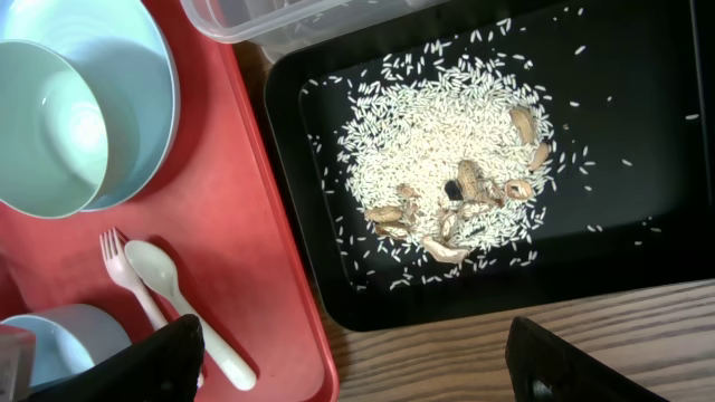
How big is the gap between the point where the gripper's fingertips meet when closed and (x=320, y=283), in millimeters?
153

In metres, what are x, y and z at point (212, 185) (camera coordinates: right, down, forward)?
(-0.110, -0.011, 0.283)

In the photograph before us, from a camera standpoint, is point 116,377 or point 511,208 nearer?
point 116,377

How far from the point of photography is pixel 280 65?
21.9 cm

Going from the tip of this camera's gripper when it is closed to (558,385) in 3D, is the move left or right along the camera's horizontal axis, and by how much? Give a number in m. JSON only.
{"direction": "right", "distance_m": 0.041}

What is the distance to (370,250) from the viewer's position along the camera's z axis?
0.895ft

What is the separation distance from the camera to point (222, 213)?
0.940 ft

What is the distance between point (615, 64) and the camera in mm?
222

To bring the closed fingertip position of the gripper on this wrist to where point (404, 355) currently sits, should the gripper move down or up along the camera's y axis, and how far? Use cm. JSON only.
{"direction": "down", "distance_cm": 8.9}

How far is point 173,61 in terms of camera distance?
25.3 cm

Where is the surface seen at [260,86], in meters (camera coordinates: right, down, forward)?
(-0.068, -0.083, 0.263)

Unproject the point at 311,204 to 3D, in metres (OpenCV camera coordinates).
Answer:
(-0.030, 0.003, 0.255)

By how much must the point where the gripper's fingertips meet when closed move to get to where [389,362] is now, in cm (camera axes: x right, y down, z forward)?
(2.9, 9.6, 19.7)

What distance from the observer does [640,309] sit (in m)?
0.251

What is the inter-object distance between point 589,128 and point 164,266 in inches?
12.96

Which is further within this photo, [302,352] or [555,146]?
[302,352]

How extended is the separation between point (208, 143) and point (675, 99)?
315 millimetres

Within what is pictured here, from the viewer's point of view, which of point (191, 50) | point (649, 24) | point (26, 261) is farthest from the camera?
point (26, 261)

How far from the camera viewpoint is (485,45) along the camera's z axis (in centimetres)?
23.2

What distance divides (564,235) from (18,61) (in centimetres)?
40.3

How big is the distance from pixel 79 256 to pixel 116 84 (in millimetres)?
160

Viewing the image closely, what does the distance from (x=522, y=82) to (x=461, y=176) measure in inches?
2.81

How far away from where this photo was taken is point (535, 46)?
8.95 inches

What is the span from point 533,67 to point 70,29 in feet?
1.102

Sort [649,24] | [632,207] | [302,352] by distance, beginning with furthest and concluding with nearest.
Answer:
[302,352]
[632,207]
[649,24]

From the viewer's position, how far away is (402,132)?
250mm
